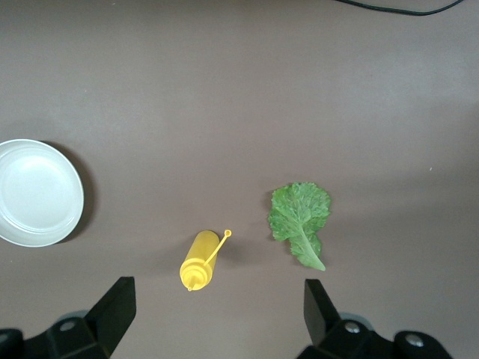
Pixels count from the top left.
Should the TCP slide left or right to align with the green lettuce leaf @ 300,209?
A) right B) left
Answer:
A) right
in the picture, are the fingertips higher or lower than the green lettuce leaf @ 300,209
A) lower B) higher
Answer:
A) lower
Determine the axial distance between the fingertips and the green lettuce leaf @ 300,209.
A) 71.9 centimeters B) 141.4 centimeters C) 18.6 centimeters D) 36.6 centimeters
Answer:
D) 36.6 centimeters
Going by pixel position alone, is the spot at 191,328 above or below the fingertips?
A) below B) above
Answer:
A) below
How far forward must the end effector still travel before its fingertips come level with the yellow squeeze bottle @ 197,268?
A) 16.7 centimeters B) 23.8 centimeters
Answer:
B) 23.8 centimeters
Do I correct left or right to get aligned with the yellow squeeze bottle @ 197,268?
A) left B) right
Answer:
A) left
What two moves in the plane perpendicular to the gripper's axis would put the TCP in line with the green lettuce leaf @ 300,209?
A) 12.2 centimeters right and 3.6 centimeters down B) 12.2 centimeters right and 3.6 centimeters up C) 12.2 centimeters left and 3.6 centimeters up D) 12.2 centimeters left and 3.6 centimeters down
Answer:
A) 12.2 centimeters right and 3.6 centimeters down
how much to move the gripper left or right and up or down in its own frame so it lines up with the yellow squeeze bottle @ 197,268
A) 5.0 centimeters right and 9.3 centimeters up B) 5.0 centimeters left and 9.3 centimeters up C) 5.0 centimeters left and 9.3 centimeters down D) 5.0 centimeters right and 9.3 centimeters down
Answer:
C) 5.0 centimeters left and 9.3 centimeters down
